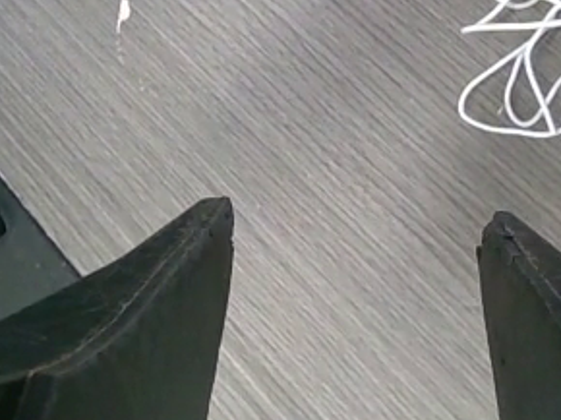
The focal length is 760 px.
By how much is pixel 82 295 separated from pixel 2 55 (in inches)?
11.33

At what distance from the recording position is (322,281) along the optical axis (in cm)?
29.3

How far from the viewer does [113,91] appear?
0.33 m

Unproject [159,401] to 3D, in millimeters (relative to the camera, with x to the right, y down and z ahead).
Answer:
(-16, 26, 108)

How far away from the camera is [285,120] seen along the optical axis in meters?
0.29

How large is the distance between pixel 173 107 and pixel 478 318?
14.9 cm

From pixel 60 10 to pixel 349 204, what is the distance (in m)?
0.16

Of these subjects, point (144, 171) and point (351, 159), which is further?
point (144, 171)

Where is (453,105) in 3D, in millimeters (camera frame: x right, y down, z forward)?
(62, -37, 265)

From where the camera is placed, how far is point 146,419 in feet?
0.33

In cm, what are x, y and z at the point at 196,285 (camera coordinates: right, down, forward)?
(-1.3, 1.2, 12.7)

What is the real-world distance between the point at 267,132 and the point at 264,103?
12 mm

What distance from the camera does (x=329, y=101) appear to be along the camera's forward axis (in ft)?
0.94

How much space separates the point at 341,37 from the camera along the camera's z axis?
0.926 ft

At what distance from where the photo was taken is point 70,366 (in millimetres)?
78

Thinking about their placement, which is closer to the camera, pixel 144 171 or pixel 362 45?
pixel 362 45

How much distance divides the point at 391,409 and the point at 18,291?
180 mm

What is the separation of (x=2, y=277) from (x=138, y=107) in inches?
4.16

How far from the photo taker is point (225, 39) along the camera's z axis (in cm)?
30.5

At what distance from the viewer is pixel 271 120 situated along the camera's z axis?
298 mm
